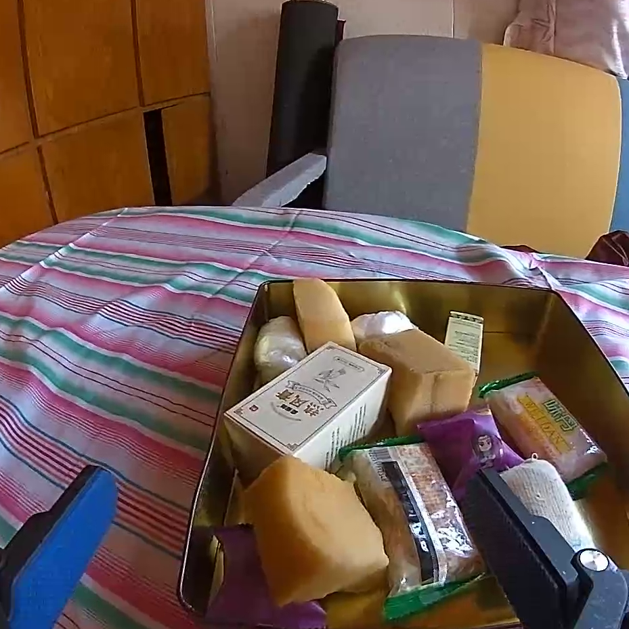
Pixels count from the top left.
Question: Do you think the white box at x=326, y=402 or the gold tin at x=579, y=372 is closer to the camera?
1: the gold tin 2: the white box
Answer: 2

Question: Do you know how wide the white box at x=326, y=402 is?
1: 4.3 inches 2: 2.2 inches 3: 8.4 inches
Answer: 2

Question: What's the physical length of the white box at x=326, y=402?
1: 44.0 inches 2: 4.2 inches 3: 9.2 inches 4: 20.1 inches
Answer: 2

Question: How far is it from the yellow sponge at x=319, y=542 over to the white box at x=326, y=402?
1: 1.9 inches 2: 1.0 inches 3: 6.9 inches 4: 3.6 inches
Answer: 4

